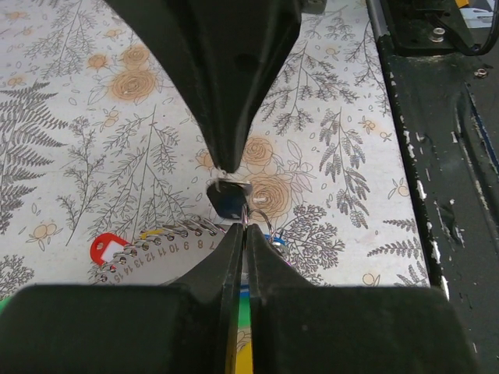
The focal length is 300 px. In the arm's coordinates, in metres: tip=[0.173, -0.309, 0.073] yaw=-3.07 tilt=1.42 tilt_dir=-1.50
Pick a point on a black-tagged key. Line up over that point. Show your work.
Black-tagged key: at (228, 195)
Spot straight below the gripper: (249, 266)
Gap right in the image ≈ -0.009 m
Gap up in the image ≈ 0.023 m
Image right, in the arm's axes = (cos(yaw), sin(yaw)) = (cos(-3.07), sin(-3.07)) = (-0.997, -0.072)
Image up, in the arm's axes = (-sin(yaw), cos(yaw)) = (0.072, -0.997)
Move = gap right * image right + gap up * image up = -0.009 * (-0.997, -0.072) + 0.023 * (0.072, -0.997) = (0.011, -0.022) m
New position = tip + move = (0.173, -0.309) + (0.011, -0.022) = (0.184, -0.331) m
Distance to move = sqrt(0.011^2 + (-0.022)^2) = 0.025 m
Lined up before the move (within 0.02 m)? 0.025 >= 0.02, so no
